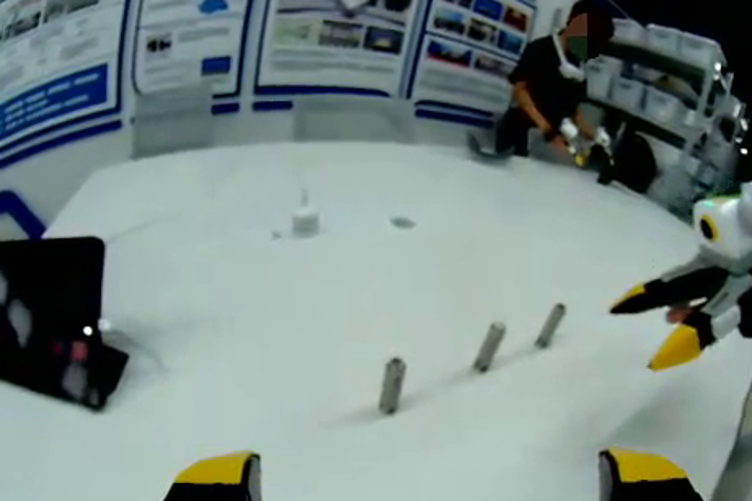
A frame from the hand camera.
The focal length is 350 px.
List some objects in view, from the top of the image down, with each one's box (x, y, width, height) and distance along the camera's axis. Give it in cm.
white storage bin: [587, 57, 35, 43]; 208.8 cm
white storage bin: [610, 77, 36, 34]; 198.1 cm
gray chair: [132, 85, 82, 75]; 122.4 cm
white storage bin: [644, 88, 38, 38]; 177.9 cm
gray chair: [294, 95, 122, 49]; 92.7 cm
small white bottle: [292, 189, 28, 49]; 45.0 cm
small metal cylinder: [537, 304, 29, 45]; 36.4 cm
small metal cylinder: [473, 323, 33, 49]; 31.2 cm
small metal cylinder: [378, 357, 28, 58]; 24.6 cm

